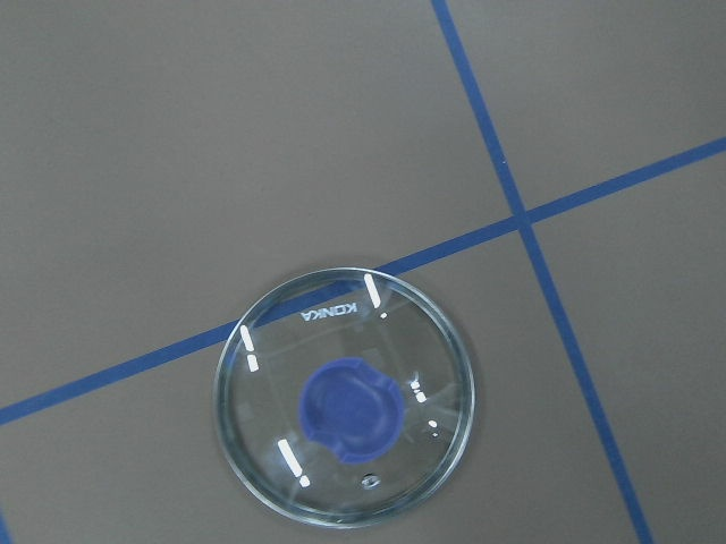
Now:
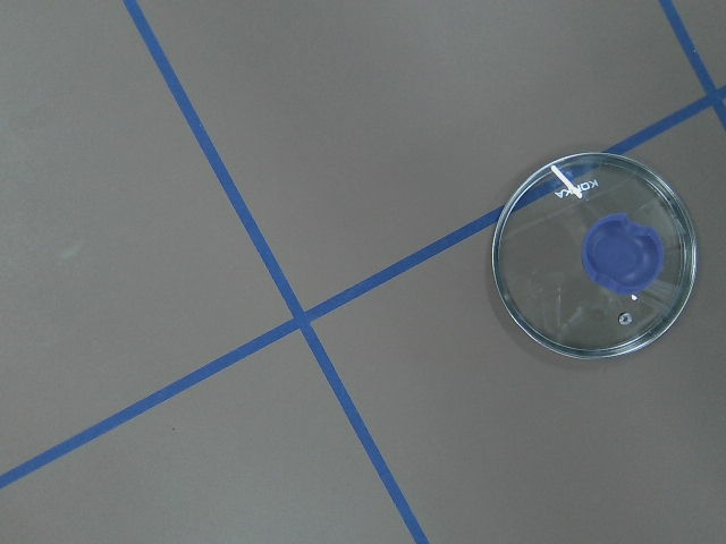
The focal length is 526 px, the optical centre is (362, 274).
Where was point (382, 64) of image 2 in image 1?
[117, 123]
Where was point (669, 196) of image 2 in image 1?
[448, 335]
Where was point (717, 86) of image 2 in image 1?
[527, 207]
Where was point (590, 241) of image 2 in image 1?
[313, 389]
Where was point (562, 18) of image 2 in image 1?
[348, 101]
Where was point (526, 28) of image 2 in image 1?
[304, 107]
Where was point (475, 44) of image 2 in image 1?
[238, 116]
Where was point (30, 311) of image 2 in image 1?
out of view
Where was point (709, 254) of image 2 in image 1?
[494, 409]
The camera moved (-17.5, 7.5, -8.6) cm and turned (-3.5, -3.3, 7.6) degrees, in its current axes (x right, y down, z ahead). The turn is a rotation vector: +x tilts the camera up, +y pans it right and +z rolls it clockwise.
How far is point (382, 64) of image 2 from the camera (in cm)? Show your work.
Match in image 1: (117, 123)
Lens distortion: small
Without the rotation = (117, 123) rotated by (3.5, 3.3, -7.6) degrees = (129, 124)
Disparity in x = 129 − 382 = -253 px
Pixels from centre = 129 − 362 = -233 px
Depth = (focal length × move right − pixels from centre × move ahead) / disparity = (526 × (-17.5) − (-233) × (-8.6)) / (-253) = (-9205 − 2003.8) / (-253) = -11208.8 / (-253) = 44.3 cm
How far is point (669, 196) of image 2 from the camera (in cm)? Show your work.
Match in image 1: (448, 335)
Lens distortion: small
Without the rotation = (448, 335) rotated by (3.5, 3.3, -7.6) degrees = (484, 289)
Disparity in x = 484 − 669 = -185 px
Pixels from centre = 484 − 362 = 122 px
Depth = (focal length × move right − pixels from centre × move ahead) / disparity = (526 × (-17.5) − 122 × (-8.6)) / (-185) = (-9205 − (-1049.2)) / (-185) = -8155.8 / (-185) = 44.1 cm
